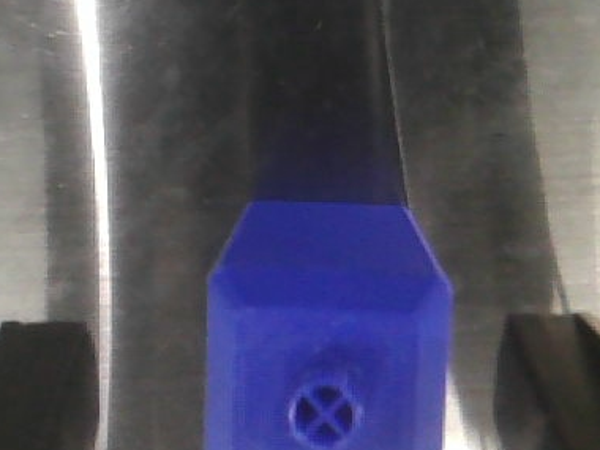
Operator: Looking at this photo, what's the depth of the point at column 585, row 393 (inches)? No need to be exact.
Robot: 4in or so.
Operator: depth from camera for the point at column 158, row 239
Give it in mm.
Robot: It's 221mm away.
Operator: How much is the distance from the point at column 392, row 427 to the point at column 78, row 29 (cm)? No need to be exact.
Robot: Roughly 14cm in a straight line.
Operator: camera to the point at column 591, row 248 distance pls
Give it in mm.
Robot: Close to 216mm.
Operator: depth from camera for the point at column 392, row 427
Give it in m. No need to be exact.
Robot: Depth: 0.14m.
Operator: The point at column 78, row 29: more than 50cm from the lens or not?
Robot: No
